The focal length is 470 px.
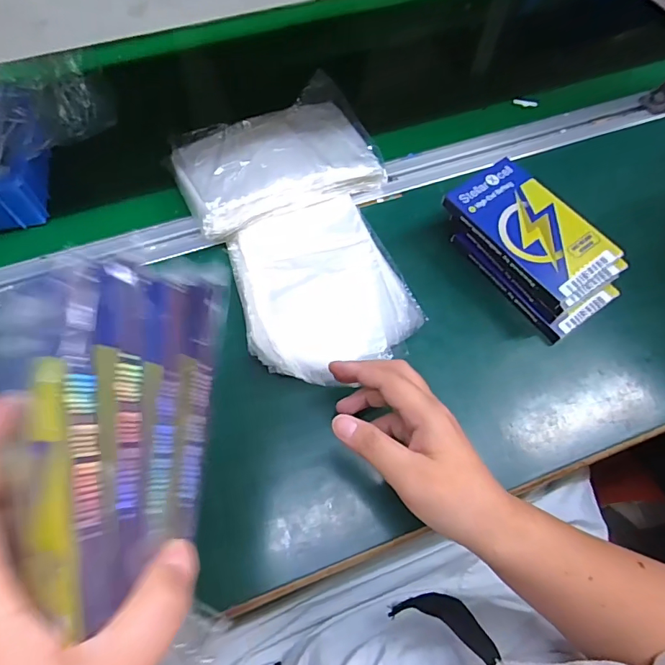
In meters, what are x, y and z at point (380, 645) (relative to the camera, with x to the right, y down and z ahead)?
(0.036, 0.233, 0.346)

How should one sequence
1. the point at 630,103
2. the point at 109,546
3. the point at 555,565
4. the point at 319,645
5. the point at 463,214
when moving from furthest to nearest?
the point at 630,103, the point at 463,214, the point at 319,645, the point at 555,565, the point at 109,546

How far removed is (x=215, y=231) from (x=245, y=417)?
16.9cm

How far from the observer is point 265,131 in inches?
18.13

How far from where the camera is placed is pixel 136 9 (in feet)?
0.955

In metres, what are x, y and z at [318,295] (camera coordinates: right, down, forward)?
(-0.012, -0.033, 0.413)

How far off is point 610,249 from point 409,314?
17.4cm

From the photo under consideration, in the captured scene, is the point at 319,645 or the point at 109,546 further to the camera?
the point at 319,645

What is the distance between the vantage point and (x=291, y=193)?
440 millimetres

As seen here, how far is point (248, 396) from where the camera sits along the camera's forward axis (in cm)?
42.1

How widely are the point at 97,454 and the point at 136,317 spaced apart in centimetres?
5.2

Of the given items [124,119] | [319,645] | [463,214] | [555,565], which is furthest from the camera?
[124,119]

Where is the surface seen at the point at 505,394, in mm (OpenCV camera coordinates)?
(145, 51, 390)

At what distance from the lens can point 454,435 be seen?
0.285 m

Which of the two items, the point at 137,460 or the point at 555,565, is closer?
the point at 137,460

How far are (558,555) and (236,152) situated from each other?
41.6cm

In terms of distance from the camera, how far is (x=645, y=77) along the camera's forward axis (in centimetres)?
54.5

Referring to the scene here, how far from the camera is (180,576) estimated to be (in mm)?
182

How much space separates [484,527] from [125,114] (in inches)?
32.46

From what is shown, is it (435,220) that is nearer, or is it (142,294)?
(142,294)

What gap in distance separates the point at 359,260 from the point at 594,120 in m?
0.354

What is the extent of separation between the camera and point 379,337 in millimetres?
396

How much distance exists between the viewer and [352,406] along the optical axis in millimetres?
352
